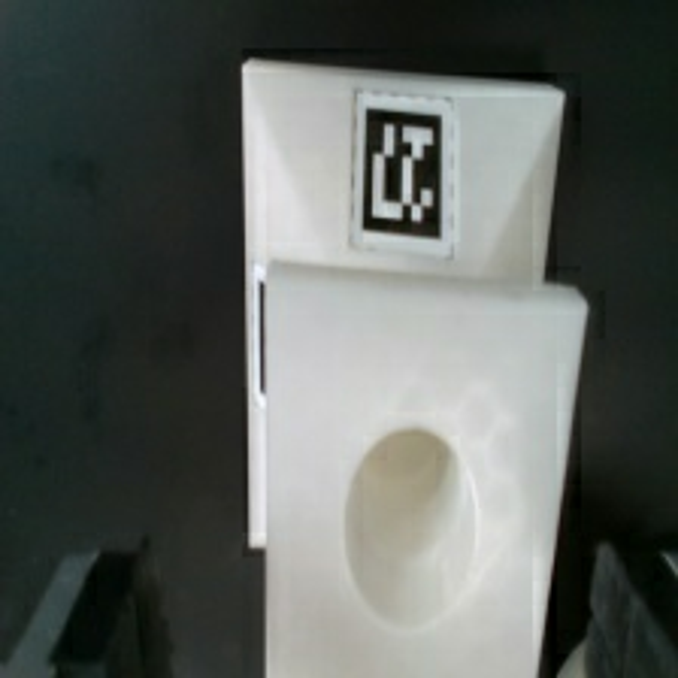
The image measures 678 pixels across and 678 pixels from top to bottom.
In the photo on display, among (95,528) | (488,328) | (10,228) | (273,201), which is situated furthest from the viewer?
(95,528)

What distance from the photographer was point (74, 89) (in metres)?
0.139

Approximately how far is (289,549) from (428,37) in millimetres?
89

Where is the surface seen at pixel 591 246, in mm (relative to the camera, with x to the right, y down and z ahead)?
(75, -15, 146)

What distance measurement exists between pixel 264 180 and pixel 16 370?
3.78 inches

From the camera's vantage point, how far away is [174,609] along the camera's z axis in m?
0.175

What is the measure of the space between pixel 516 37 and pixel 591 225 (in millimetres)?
40

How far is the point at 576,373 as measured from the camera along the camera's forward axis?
86 mm

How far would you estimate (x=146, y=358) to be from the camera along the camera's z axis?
0.155 metres

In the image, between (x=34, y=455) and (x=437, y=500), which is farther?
(x=34, y=455)

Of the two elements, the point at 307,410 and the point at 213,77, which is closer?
the point at 307,410

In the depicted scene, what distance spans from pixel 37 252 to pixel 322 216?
9.3 centimetres

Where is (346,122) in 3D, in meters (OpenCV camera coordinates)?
(0.001, -0.031, 0.124)

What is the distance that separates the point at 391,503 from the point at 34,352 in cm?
12.4

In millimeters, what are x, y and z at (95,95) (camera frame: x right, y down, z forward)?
(-72, -39, 139)

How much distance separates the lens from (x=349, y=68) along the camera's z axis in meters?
0.137

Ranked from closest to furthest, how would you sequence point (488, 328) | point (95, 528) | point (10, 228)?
1. point (488, 328)
2. point (10, 228)
3. point (95, 528)

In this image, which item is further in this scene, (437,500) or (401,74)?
(401,74)

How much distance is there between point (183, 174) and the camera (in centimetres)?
14.4

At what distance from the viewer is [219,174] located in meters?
0.143

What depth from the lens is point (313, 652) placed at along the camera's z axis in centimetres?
9.8

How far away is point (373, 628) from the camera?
96 millimetres

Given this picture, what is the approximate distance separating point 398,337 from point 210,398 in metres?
0.092
